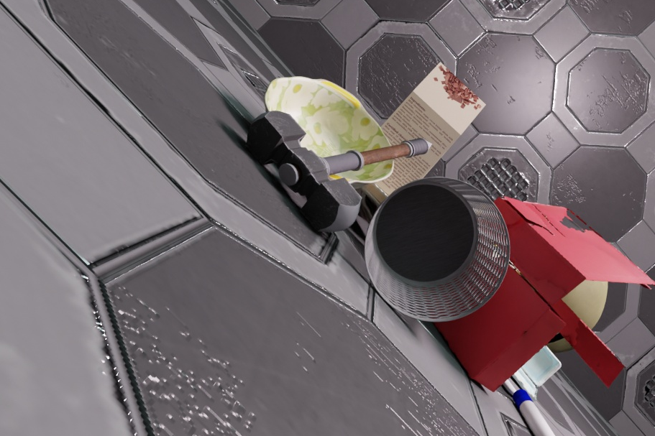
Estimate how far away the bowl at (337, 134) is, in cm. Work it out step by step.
Endpoints: (279, 77), (382, 180)
Actual size ≈ 19.0 cm
Size in pixels = √((382 − 279)² + (180 − 77)²) = 146 px
Focal length ≈ 660 px
Depth = focal length × actual size / size in pixels = 660 × 19.0 / 146 = 85.9 cm
